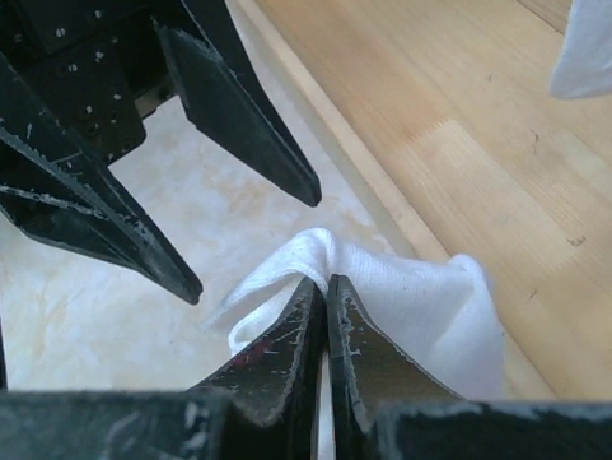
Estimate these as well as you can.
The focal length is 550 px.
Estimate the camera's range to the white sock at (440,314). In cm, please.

15.7cm

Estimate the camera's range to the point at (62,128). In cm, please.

16.2cm

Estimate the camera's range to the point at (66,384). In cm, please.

39.2cm

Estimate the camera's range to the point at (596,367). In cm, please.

30.1cm

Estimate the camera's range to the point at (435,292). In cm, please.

15.6cm

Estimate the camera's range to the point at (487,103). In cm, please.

42.0cm

